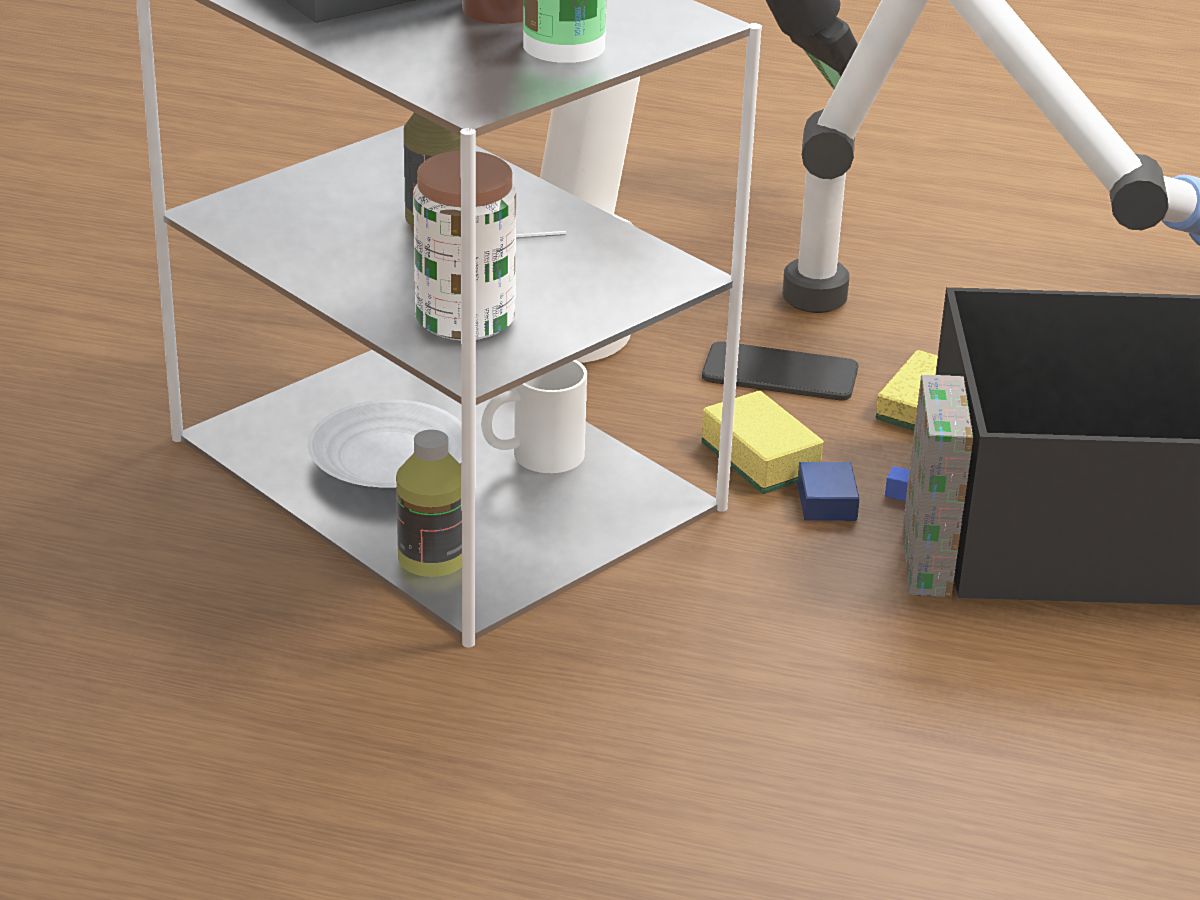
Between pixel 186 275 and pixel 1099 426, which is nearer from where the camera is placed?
pixel 1099 426

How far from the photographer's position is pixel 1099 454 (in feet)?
6.618

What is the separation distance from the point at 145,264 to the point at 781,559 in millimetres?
838

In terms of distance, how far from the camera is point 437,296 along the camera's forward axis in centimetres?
194.9

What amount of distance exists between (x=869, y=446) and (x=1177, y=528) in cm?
35.2

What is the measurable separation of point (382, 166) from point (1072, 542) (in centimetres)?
73.0

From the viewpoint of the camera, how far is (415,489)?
204.8cm

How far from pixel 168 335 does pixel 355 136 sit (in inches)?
27.62

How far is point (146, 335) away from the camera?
244.2cm

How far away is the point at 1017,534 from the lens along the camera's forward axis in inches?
81.23

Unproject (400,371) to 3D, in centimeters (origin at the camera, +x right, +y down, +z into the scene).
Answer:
(-20.1, -7.9, 238.4)

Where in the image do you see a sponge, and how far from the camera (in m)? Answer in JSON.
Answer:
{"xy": [763, 441], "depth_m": 2.233}

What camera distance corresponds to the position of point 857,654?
2.029 meters

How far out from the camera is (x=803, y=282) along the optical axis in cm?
250.7

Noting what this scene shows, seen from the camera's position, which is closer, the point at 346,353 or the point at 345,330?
the point at 345,330

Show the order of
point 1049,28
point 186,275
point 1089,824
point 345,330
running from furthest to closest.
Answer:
point 1049,28, point 186,275, point 345,330, point 1089,824

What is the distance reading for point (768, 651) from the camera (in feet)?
6.655

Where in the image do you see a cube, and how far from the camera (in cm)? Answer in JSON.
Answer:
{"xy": [897, 483], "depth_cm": 221.9}

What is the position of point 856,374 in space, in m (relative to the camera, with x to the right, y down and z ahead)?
(0.261, -0.077, 2.409)
